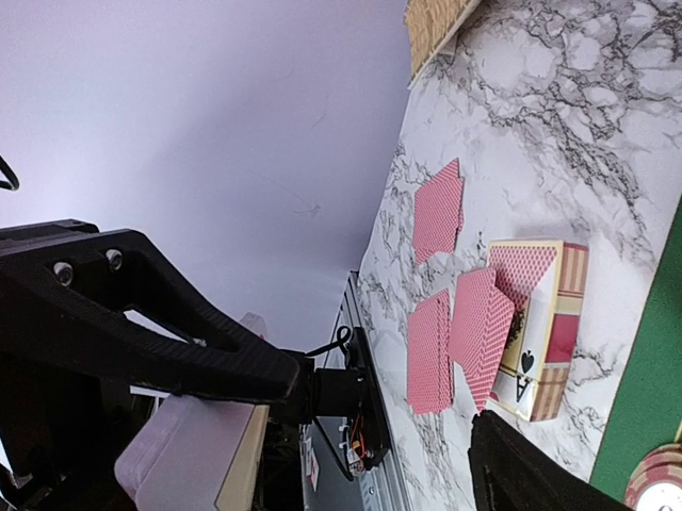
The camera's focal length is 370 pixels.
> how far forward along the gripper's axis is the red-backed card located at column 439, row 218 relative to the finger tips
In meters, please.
about 0.239 m
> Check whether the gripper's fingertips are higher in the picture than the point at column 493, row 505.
yes
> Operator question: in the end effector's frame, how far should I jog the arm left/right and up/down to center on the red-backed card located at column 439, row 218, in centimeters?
9.7 cm to the right, 2.5 cm down
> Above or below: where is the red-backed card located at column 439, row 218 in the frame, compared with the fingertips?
above
